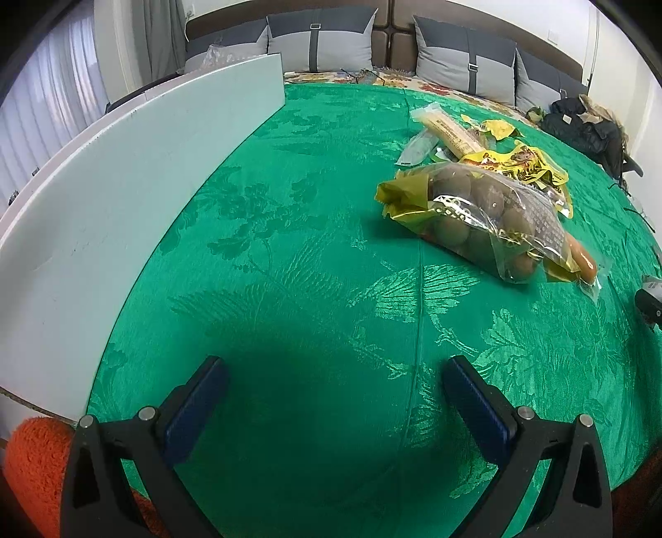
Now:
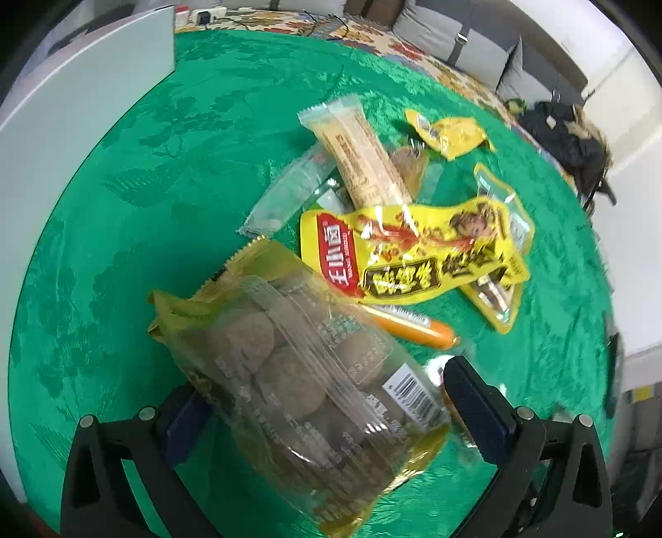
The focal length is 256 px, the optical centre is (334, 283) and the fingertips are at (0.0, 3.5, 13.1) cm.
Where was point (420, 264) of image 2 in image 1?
[505, 173]
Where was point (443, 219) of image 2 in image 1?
[507, 158]
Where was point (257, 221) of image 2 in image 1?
[406, 159]
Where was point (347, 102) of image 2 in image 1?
[433, 106]
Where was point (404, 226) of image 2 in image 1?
[488, 161]
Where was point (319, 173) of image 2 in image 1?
[430, 142]
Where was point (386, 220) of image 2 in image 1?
[478, 159]
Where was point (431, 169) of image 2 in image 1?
[489, 142]
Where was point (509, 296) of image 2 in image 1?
[562, 195]
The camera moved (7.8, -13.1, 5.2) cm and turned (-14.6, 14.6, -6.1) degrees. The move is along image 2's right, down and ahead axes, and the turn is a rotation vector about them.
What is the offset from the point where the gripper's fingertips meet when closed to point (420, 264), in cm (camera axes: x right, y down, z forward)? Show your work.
In image 1: (505, 173)
Lens distortion: too large to triangulate
Depth ≈ 14.3 cm
Right of the camera ≈ 5.0 cm
Down from the camera ≈ -1.1 cm
Offset = (right, down, depth) - fingertips = (5.0, -1.1, 14.3) - (0.0, 3.5, 13.1) = (5.0, -4.6, 1.2) cm
Would closing now pinch that exact spot? no
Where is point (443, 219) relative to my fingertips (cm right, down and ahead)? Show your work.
In image 1: (507, 158)
Lens distortion: too large to triangulate
Depth ≈ 15.7 cm
Right of the camera ≈ 7.3 cm
Down from the camera ≈ -4.3 cm
Offset = (right, down, depth) - fingertips = (7.3, -4.3, 15.7) - (0.0, 3.5, 13.1) = (7.3, -7.8, 2.6) cm
Would closing now pinch that exact spot? no
